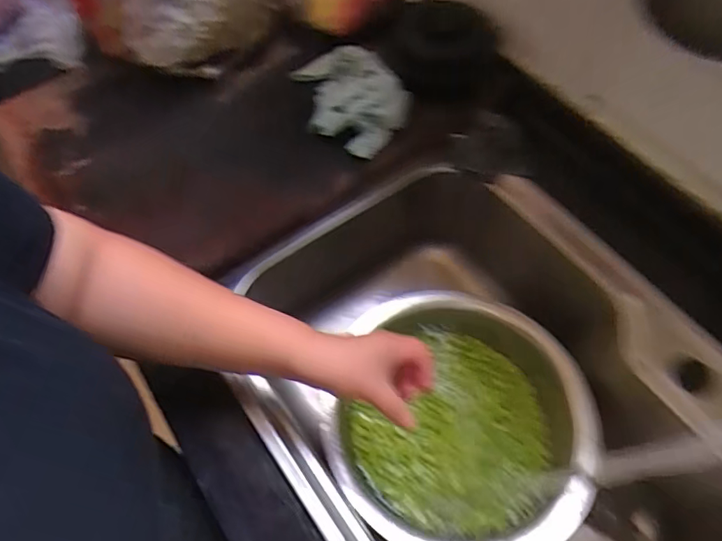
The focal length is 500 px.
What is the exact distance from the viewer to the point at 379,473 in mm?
587

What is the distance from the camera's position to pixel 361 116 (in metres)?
0.602

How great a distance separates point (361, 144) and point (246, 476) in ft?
1.253

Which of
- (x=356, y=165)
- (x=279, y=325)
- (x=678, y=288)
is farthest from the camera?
(x=678, y=288)

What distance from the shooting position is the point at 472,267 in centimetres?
74.2

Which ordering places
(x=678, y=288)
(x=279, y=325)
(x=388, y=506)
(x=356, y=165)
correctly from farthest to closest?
(x=678, y=288) > (x=356, y=165) > (x=388, y=506) > (x=279, y=325)

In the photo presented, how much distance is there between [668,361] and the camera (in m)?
0.520

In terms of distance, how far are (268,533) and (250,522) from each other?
0.062ft

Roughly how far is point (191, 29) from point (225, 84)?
7.8 centimetres

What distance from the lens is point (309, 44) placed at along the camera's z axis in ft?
2.363

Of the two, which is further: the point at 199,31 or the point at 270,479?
the point at 199,31

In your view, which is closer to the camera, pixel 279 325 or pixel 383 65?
pixel 279 325

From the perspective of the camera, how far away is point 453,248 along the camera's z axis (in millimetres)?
737

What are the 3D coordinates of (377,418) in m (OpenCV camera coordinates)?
(0.020, 0.182, 0.614)

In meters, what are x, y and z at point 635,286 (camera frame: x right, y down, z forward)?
(0.327, 0.019, 0.595)

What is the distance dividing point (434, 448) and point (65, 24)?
74.9cm

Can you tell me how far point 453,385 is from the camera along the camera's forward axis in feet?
2.075

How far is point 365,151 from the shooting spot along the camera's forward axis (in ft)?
1.955

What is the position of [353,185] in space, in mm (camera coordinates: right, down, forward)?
(-10, -106, 620)

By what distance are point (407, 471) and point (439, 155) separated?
391mm

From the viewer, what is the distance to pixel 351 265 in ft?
2.638

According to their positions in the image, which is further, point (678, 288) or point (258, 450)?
point (678, 288)

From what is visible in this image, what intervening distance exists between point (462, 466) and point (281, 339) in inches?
11.70
